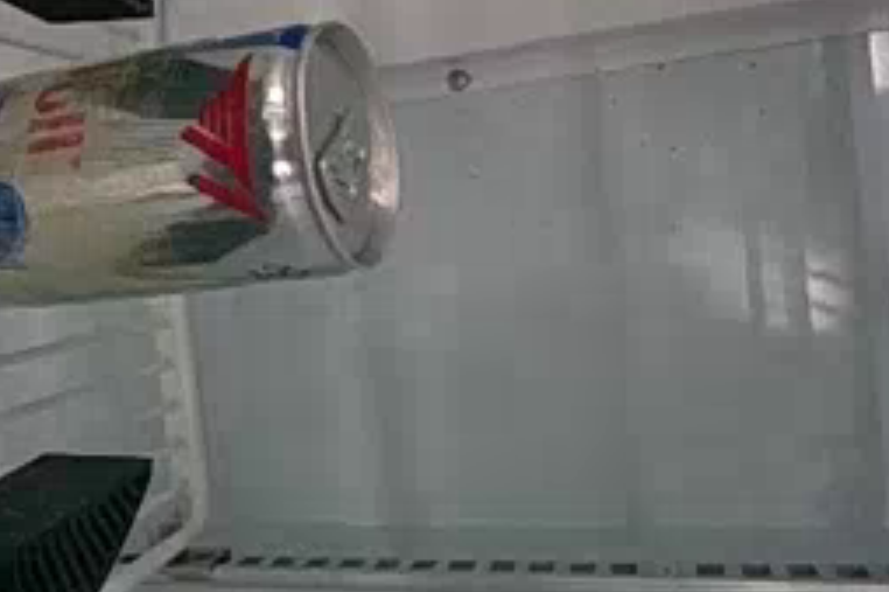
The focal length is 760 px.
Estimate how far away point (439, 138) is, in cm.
30.9
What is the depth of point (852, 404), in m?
0.274
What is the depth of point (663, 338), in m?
0.291
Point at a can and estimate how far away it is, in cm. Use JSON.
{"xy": [176, 169], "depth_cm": 14.1}
